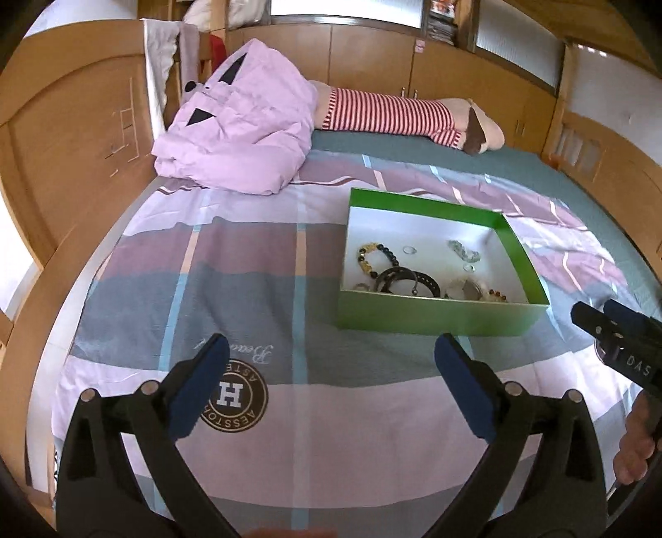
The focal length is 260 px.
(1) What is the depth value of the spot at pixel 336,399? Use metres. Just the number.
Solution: 0.229
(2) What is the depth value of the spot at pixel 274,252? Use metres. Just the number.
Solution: 0.375
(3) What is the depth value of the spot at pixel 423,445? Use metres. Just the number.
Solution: 0.192
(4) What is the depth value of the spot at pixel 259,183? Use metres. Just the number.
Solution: 0.458
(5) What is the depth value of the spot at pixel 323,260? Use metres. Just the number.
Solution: 0.369
